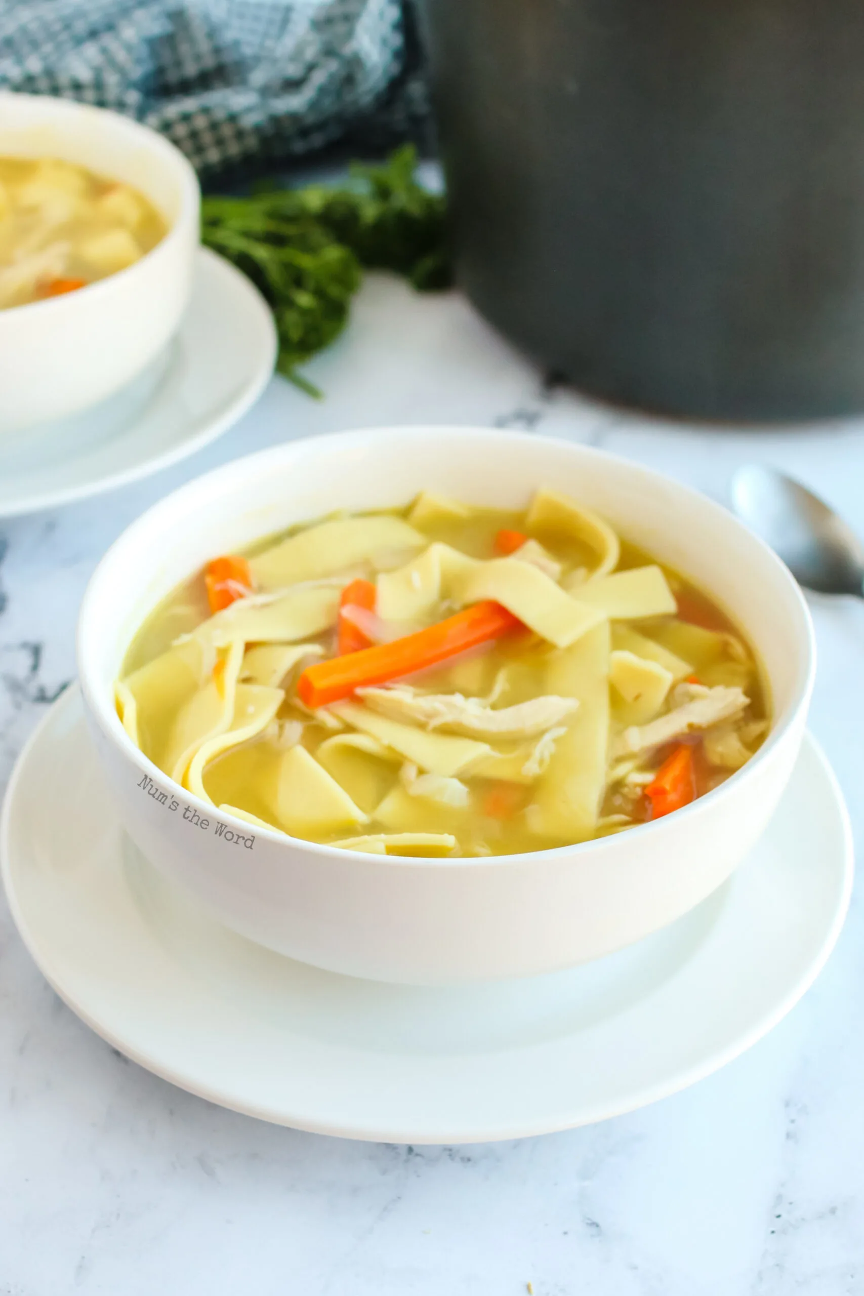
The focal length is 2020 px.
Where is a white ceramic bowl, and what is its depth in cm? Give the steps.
Position in the image: (404, 889)
Endpoints: (83, 677), (793, 760)
Size in the image = √((793 − 83)² + (760 − 677)²) = 715 px
Actual size ≈ 13.9 cm
Depth = focal length × actual size ÷ size in the image = 2020 × 13.9 ÷ 715 = 39.3 cm
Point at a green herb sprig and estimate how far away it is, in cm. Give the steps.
Position in the image: (330, 246)
Endpoints: (248, 275), (445, 207)
Size in the image = √((445 − 248)² + (275 − 207)²) = 208 px
Actual size ≈ 7.2 cm
Depth = focal length × actual size ÷ size in the image = 2020 × 7.2 ÷ 208 = 69.9 cm
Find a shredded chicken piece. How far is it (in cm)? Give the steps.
Position in the image: (469, 711)
Endpoints: (358, 695), (570, 713)
Size in the image = √((570 − 358)² + (713 − 695)²) = 213 px
Actual size ≈ 4.6 cm
Depth = focal length × actual size ÷ size in the image = 2020 × 4.6 ÷ 213 = 43.6 cm
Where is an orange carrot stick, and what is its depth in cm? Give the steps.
Position in the image: (403, 653)
Endpoints: (299, 692), (512, 614)
Size in the image = √((512 − 299)² + (692 − 614)²) = 227 px
Actual size ≈ 5.0 cm
Depth = focal length × actual size ÷ size in the image = 2020 × 5.0 ÷ 227 = 44.5 cm
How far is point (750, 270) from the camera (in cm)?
55.0
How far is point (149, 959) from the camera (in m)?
0.41
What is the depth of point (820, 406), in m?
0.59
